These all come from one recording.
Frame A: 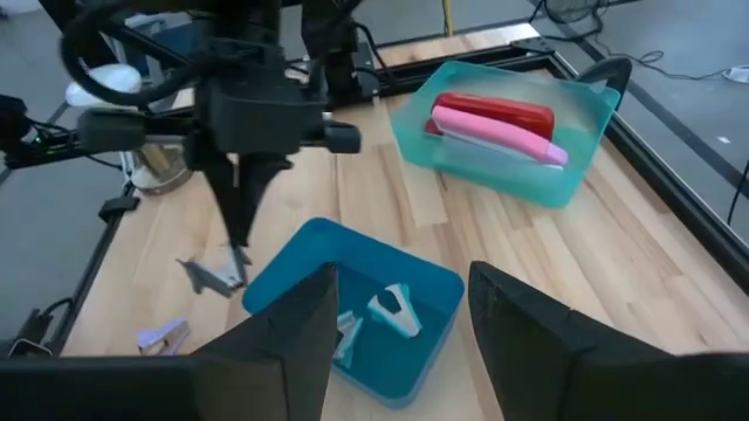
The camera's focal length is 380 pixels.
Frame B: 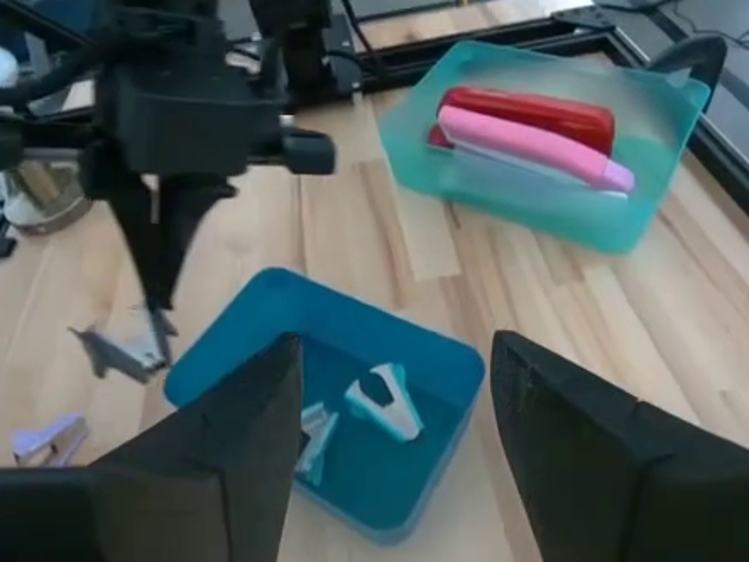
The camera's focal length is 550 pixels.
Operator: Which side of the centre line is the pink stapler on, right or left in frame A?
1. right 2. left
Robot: 1.
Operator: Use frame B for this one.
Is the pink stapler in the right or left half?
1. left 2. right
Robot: 2.
